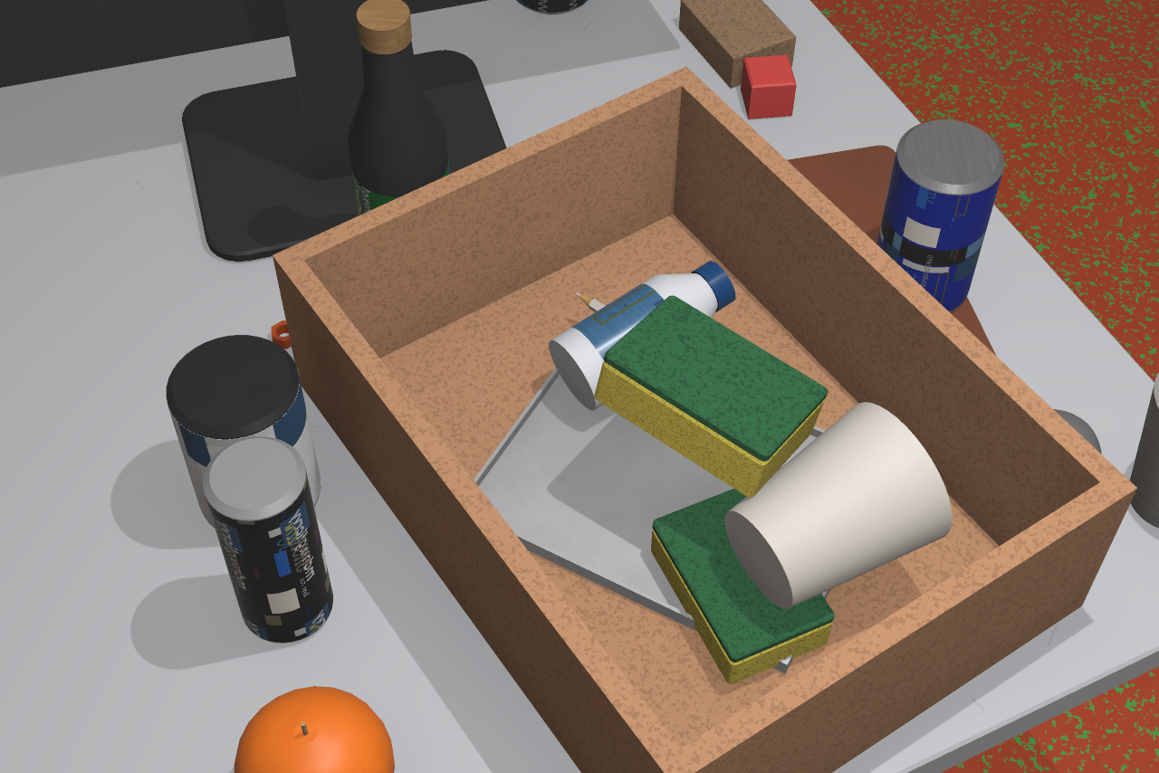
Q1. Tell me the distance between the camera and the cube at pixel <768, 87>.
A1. 119 cm.

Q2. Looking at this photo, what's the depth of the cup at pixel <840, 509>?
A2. 88 cm.

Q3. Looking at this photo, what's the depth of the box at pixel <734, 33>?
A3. 123 cm.

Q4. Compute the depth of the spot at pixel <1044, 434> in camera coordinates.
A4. 89 cm.

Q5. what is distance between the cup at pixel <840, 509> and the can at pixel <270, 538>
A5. 30 cm.

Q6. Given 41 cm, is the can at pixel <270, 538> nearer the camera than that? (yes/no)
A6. No.

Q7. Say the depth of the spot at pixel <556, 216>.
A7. 108 cm.

